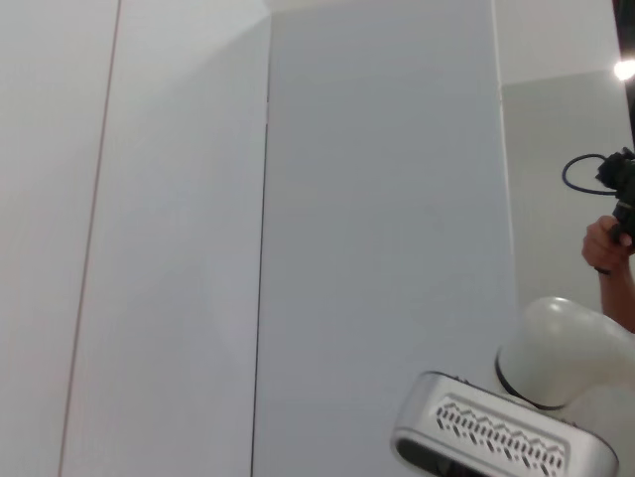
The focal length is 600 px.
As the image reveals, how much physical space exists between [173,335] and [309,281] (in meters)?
0.27

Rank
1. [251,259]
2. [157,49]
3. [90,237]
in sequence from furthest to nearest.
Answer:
[251,259] → [157,49] → [90,237]

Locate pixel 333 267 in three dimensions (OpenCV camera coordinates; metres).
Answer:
(0.037, 0.043, 0.959)

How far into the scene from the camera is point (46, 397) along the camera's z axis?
0.57 meters

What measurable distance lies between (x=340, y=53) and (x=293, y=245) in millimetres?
363

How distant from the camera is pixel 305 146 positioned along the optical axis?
1.05 meters

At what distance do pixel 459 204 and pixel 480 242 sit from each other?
0.07 m

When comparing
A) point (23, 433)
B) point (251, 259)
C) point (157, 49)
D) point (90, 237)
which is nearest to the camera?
point (23, 433)

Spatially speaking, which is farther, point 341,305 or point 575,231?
point 575,231

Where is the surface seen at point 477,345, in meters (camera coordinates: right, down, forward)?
(0.234, 0.146, 0.852)

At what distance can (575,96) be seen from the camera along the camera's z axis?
84.97 inches

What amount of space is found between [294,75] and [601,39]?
5.146 feet

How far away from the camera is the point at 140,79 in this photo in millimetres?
769

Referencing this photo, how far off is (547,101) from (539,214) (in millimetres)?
424

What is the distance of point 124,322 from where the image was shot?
684 millimetres

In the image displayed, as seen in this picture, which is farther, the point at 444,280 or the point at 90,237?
the point at 444,280

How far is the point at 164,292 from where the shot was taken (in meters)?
0.76

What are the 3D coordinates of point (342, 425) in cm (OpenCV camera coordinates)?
(4.6, 26.6, 87.3)

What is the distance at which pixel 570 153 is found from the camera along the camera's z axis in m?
2.11

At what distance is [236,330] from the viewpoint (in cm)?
90.6

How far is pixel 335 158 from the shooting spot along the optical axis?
3.351ft

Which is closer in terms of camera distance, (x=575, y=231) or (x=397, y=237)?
(x=397, y=237)

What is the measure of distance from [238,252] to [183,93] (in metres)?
0.25
